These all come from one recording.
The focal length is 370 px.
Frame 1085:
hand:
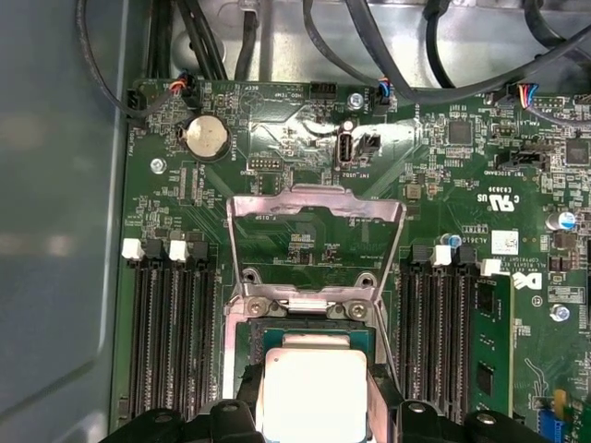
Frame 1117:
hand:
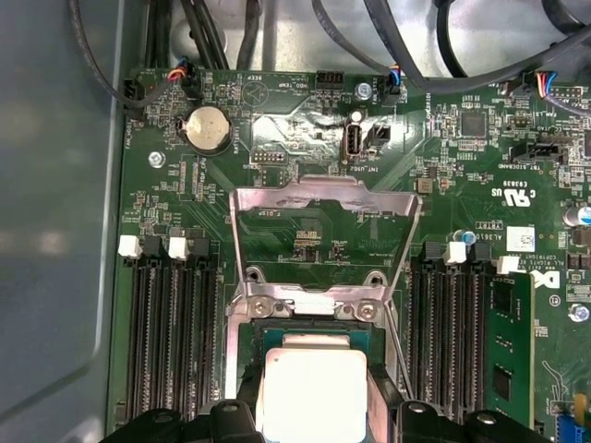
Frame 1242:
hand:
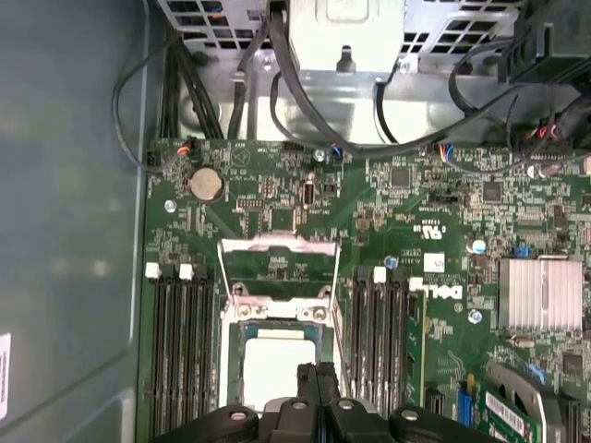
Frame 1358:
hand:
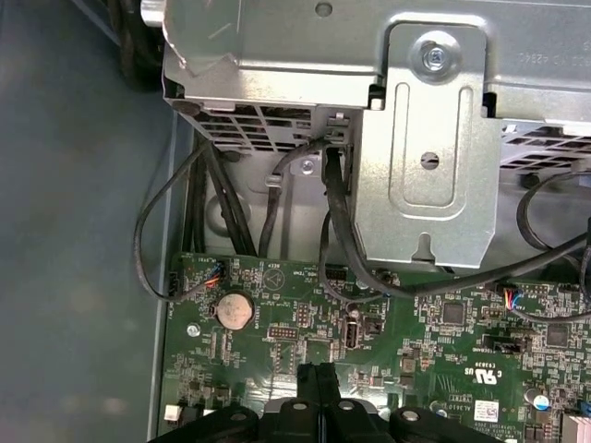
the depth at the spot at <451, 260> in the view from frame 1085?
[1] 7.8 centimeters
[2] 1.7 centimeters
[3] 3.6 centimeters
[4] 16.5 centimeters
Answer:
4
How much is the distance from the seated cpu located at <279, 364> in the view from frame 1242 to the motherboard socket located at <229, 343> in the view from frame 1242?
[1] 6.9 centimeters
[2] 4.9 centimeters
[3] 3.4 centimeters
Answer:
3
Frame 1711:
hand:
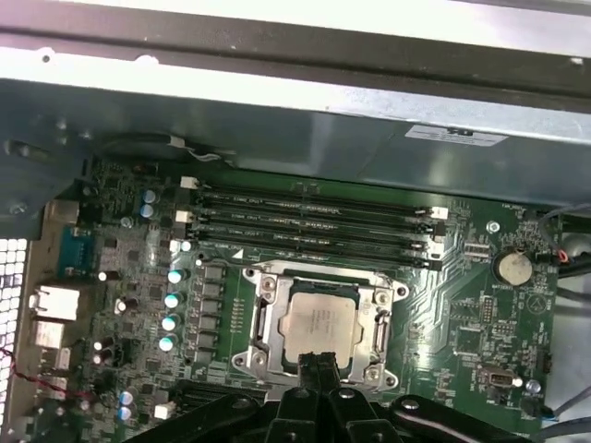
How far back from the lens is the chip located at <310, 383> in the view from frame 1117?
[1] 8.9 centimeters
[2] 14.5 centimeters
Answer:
2
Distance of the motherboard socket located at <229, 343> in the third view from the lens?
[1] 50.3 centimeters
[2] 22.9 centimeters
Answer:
2
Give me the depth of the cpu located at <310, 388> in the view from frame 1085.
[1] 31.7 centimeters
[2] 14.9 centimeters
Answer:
2
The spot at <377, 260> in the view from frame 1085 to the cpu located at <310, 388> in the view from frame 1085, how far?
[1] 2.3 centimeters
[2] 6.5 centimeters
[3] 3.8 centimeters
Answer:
2
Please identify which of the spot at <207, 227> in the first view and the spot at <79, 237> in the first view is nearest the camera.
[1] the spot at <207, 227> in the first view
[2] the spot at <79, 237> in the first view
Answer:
2
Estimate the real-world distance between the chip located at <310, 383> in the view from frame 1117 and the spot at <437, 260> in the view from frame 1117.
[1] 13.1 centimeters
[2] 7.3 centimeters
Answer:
2
